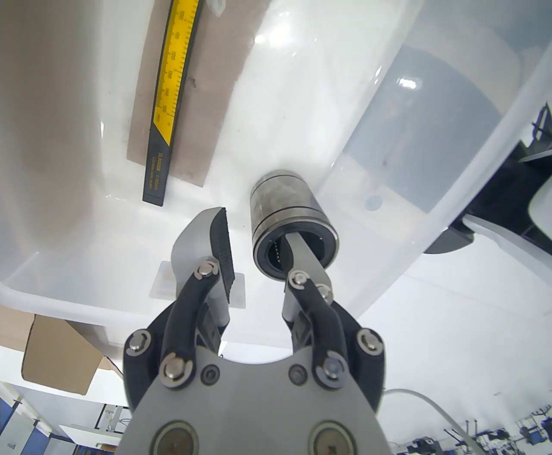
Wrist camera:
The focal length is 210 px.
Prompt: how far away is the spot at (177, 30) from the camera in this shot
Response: Approximately 10.6cm.

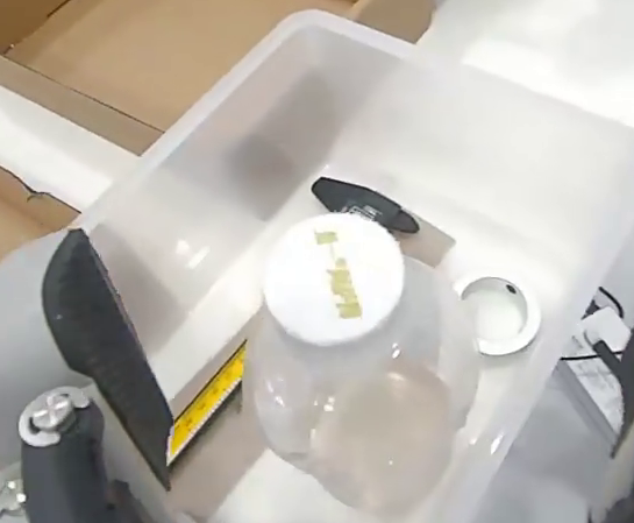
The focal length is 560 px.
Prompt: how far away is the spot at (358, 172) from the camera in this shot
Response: Approximately 35.6cm.

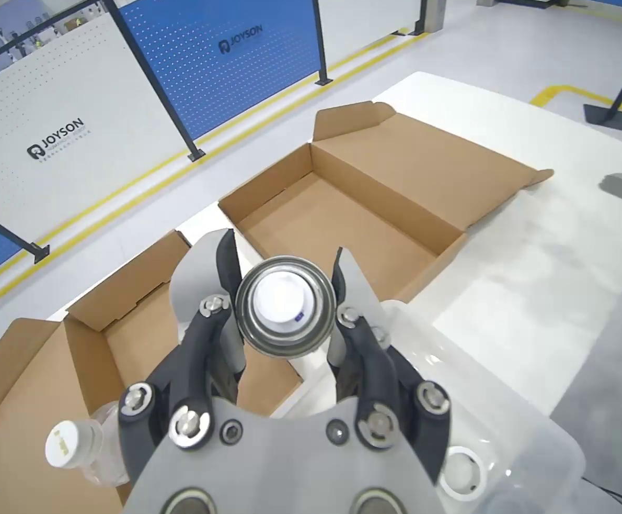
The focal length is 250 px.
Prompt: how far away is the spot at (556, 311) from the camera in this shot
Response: Approximately 32.3cm.

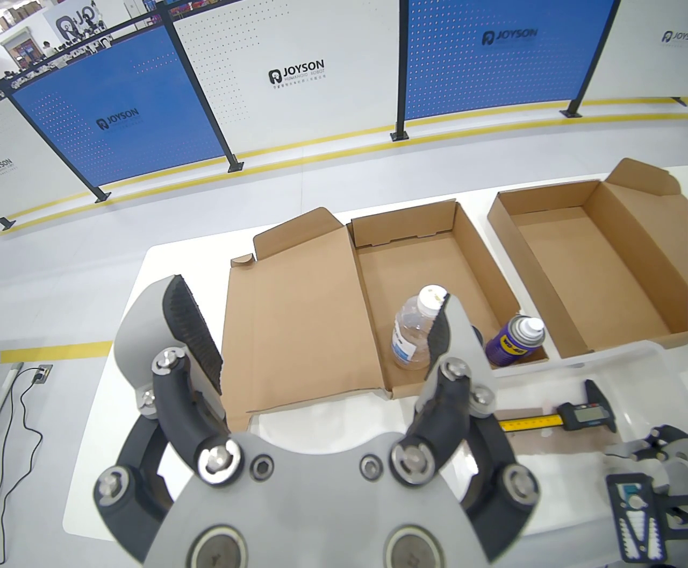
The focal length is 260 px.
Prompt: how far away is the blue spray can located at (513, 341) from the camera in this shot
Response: Approximately 31.7cm.

